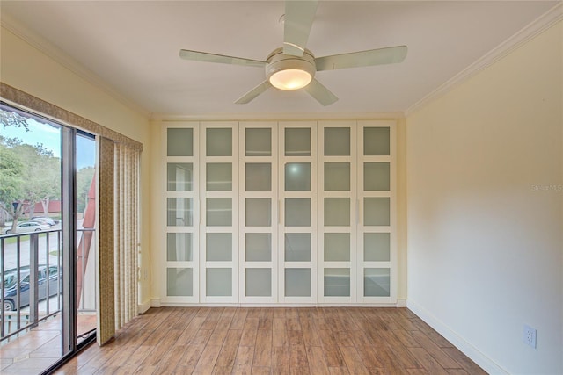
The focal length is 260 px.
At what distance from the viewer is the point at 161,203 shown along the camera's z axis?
3.47 meters

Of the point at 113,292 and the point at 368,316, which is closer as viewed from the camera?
the point at 113,292

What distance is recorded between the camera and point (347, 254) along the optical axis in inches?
136

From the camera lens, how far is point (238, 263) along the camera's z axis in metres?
3.45

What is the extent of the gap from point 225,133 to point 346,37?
2.10m

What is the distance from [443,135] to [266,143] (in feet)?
6.76

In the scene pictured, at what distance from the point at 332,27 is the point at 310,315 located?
3.03 meters

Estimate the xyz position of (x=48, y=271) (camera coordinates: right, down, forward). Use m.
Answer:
(-2.17, 0.79, 2.41)

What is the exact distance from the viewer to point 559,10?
1.55 metres

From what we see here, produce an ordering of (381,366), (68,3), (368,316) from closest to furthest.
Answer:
1. (68,3)
2. (381,366)
3. (368,316)

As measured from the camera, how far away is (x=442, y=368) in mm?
2205

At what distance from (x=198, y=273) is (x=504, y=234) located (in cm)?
327

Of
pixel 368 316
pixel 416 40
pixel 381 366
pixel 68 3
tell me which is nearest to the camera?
pixel 68 3

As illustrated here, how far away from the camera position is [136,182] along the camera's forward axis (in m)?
3.17

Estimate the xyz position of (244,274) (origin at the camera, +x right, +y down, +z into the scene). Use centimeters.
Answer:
(-50, 116, 345)

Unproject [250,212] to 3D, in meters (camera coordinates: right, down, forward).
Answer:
(-0.42, 0.34, 3.48)

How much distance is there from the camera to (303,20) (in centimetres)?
122

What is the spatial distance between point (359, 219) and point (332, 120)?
136cm

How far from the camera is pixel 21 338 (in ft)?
7.44

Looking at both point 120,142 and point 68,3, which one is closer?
point 68,3

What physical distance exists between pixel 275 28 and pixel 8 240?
8.17 ft

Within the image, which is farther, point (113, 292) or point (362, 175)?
point (362, 175)

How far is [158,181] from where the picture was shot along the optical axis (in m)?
3.47
